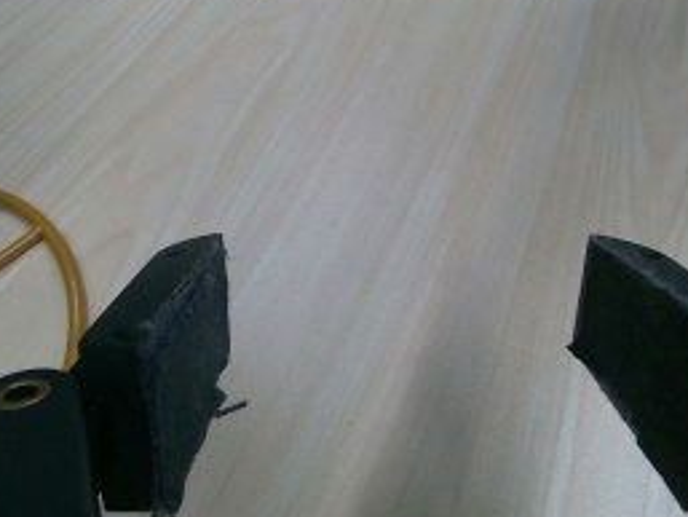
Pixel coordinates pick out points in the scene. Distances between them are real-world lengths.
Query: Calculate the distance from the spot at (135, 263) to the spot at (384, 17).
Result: Approx. 0.158m
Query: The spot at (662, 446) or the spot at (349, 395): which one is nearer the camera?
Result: The spot at (662, 446)
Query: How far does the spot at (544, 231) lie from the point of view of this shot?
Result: Approx. 0.197m
